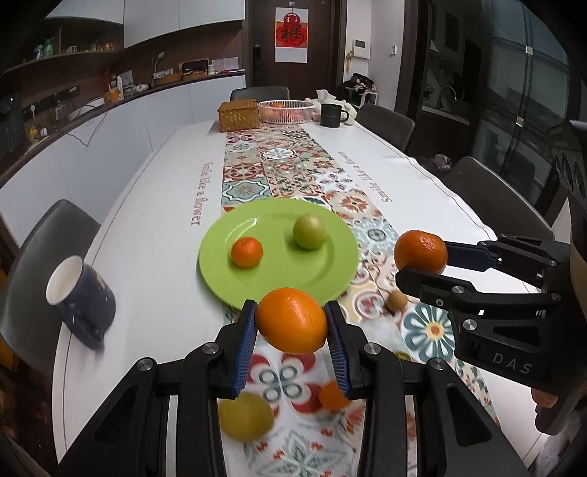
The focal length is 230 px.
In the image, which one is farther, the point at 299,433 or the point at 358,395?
the point at 299,433

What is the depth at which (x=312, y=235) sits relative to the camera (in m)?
0.301

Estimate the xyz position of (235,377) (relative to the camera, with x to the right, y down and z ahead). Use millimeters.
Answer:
(-19, 44, 67)

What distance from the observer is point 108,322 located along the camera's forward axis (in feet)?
0.716

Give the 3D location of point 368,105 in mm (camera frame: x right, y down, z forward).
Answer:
(363, -673, 851)

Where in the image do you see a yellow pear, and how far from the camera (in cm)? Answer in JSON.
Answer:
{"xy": [246, 417], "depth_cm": 13.9}

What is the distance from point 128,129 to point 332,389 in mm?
1792

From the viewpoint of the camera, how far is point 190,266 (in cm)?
30.3

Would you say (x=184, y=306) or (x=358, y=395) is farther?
(x=184, y=306)

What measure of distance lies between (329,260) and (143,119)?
1.962 meters

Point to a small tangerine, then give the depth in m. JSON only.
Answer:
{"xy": [247, 251], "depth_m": 0.279}

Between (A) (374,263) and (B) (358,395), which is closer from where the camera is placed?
(B) (358,395)

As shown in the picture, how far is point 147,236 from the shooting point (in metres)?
0.348

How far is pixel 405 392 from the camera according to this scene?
6.0cm

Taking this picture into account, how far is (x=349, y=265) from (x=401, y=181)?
14.06 inches

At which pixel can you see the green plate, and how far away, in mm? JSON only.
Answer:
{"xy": [323, 272], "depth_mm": 290}

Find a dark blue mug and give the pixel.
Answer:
(83, 294)

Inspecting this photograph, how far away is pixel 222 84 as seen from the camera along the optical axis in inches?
55.01

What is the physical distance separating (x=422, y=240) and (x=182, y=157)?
69.4cm

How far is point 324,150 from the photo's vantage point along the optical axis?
24.34 inches

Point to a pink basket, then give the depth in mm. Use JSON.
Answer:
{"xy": [286, 110], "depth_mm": 780}

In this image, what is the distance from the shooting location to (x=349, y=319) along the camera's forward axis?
25.1 centimetres

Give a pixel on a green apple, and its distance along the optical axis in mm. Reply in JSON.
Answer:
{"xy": [309, 231], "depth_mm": 300}
